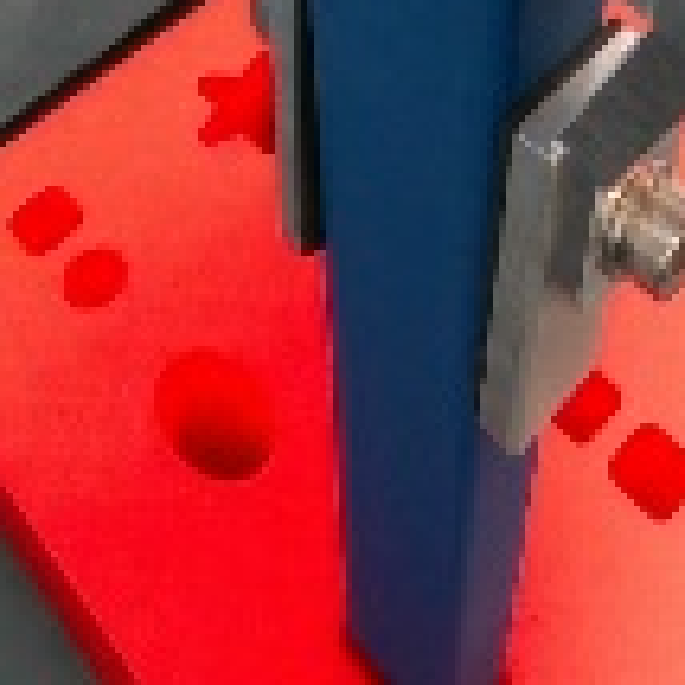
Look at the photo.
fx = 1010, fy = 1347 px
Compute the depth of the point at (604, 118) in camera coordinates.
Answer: ~11.5 centimeters
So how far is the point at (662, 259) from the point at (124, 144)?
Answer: ~22.9 centimeters
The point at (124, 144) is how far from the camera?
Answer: ~31.4 centimeters
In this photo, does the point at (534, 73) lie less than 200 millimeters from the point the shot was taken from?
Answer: yep
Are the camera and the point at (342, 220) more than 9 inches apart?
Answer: nope
